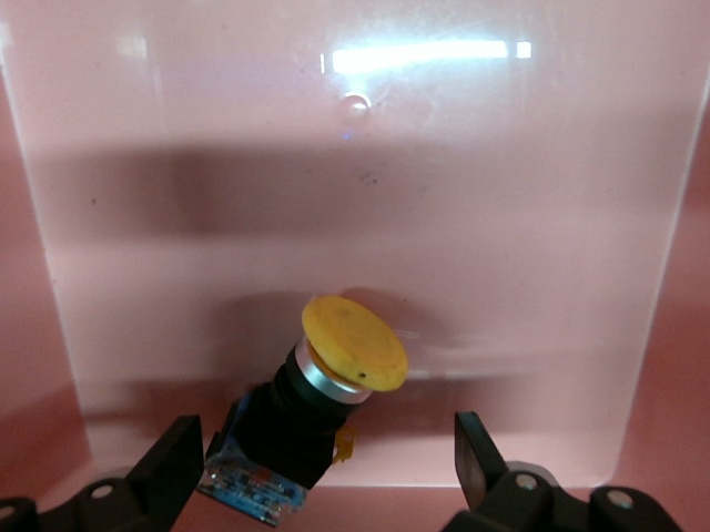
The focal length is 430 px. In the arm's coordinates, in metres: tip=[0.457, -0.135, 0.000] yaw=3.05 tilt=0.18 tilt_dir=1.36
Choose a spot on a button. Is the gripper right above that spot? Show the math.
Button: pixel (316, 405)
Where the gripper would land: (329, 423)
Error right in the image ~ -0.001 m
Error up in the image ~ 0.024 m
Image right, in the arm's axes = (cos(yaw), sin(yaw)) = (cos(3.05), sin(3.05)) = (-0.996, 0.091)
Image up, in the arm's axes = (-sin(yaw), cos(yaw)) = (-0.091, -0.996)
Move = error right * image right + error up * image up = -0.001 * (-0.996, 0.091) + 0.024 * (-0.091, -0.996) = (-0.001, -0.024) m
Goal = tip + move = (0.457, -0.135) + (-0.001, -0.024) = (0.456, -0.159) m
Length of the move = sqrt((-0.001)**2 + (-0.024)**2) = 0.024 m
Lined up (within 0.02 m)? 0.024 >= 0.02, so no
